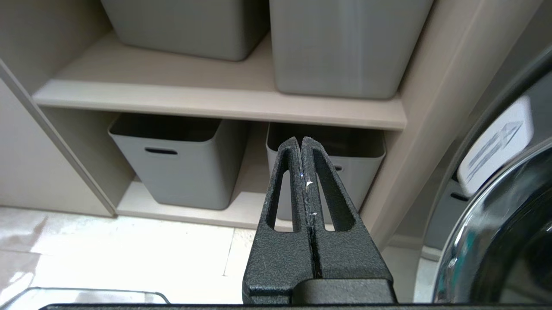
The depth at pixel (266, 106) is 0.533 metres.
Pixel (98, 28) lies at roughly 0.720 metres from the camera.
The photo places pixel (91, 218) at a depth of 0.869 metres.
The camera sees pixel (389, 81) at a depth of 0.500 metres.
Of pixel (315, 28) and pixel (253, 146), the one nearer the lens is pixel (315, 28).
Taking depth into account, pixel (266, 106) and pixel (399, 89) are 0.259 metres apart.
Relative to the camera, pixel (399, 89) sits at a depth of 0.543 metres.
